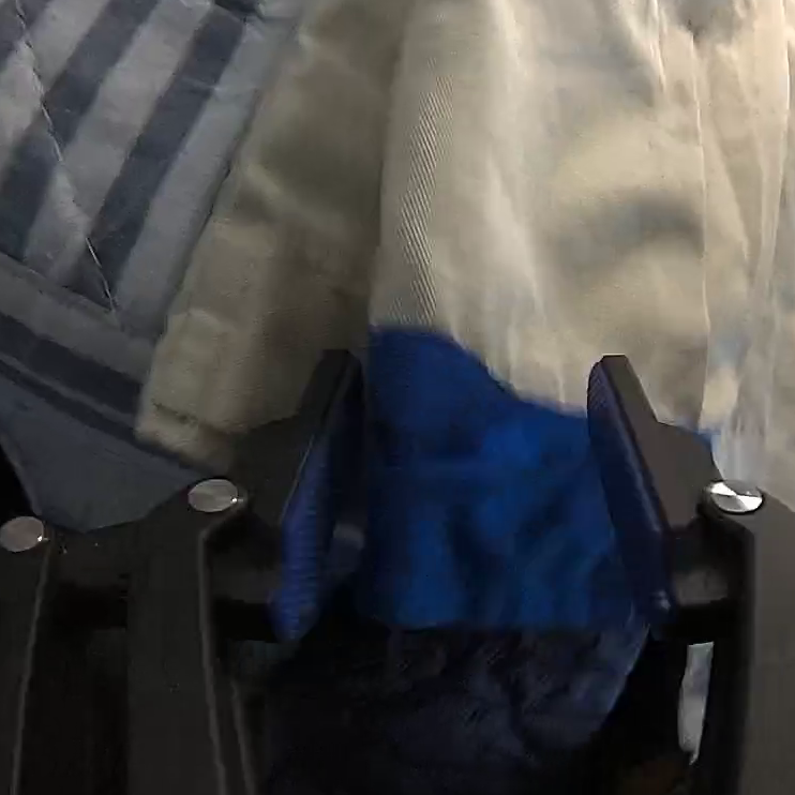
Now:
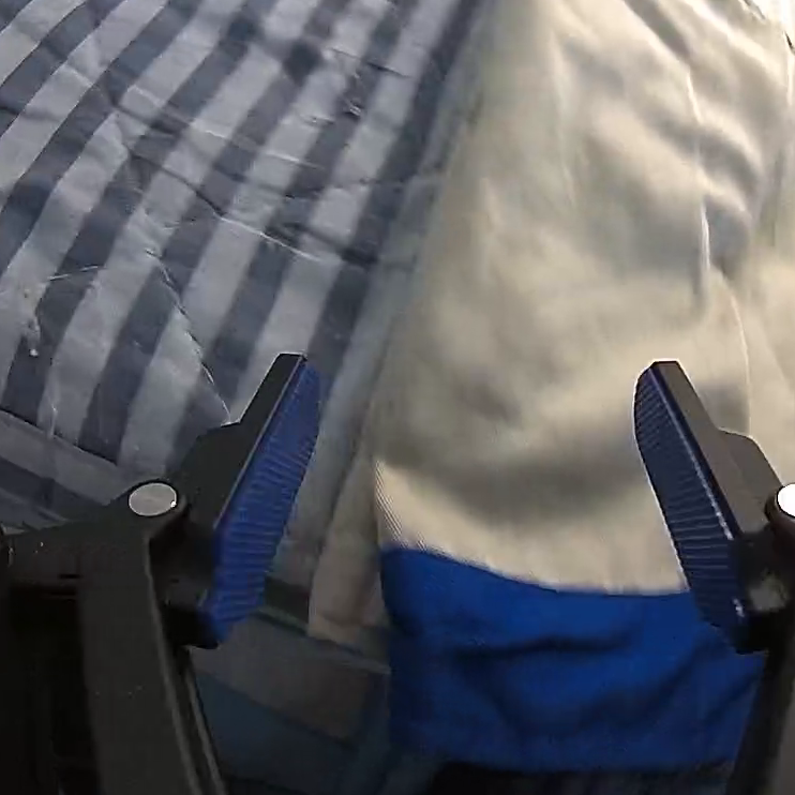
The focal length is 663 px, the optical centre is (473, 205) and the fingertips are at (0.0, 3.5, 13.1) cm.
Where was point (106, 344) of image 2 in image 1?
out of view
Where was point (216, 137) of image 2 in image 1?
out of view
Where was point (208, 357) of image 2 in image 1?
[49, 95]
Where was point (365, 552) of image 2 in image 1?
[222, 331]
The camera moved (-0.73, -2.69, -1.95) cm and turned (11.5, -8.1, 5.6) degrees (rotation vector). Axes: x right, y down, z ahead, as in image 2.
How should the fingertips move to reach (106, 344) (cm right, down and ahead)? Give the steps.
In image 1: out of view, so can't triangulate
Estimated depth ≈ 13.6 cm
Right of the camera ≈ -8.6 cm
Down from the camera ≈ 3.3 cm
Offset = (right, down, depth) - fingertips = (-8.6, 3.3, 13.6) - (0.0, 3.5, 13.1) = (-8.6, -0.2, 0.5) cm
Would the fingertips close on that exact spot? no
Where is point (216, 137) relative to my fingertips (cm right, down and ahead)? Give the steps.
In image 1: out of view, so can't triangulate
Estimated depth ≈ 17.7 cm
Right of the camera ≈ -7.3 cm
Down from the camera ≈ -1.9 cm
Offset = (right, down, depth) - fingertips = (-7.3, -1.9, 17.7) - (0.0, 3.5, 13.1) = (-7.3, -5.4, 4.6) cm
Would the fingertips close on that exact spot? no
